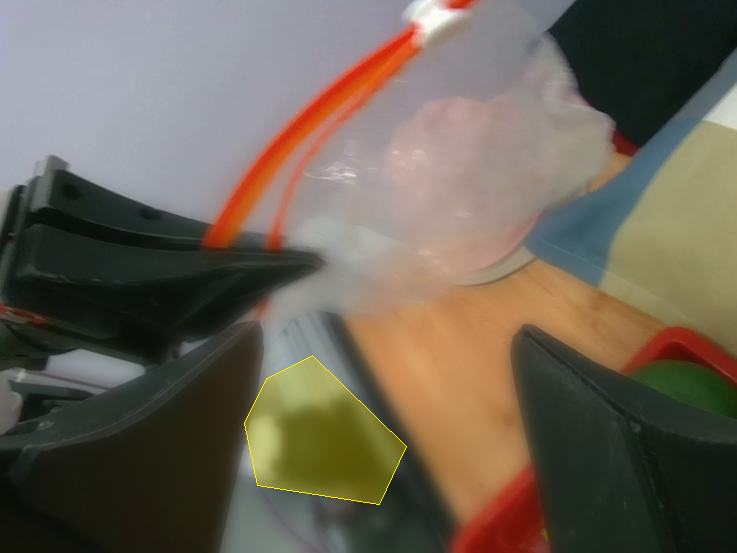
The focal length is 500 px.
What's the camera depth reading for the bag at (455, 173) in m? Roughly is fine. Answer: 0.23 meters
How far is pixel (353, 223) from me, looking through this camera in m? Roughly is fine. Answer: 0.23 meters
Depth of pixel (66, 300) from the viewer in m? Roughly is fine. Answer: 0.21 meters
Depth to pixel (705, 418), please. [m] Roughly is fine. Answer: 0.07 meters
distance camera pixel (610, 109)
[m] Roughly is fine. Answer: 0.56 meters
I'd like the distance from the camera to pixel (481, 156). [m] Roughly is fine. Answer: 0.23 meters
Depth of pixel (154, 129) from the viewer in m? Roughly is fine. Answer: 0.63 meters
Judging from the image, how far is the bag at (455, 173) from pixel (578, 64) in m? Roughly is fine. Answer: 0.50 meters
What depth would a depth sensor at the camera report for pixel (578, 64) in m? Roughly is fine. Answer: 0.61 meters
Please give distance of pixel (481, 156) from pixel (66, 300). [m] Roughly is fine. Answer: 0.19 meters
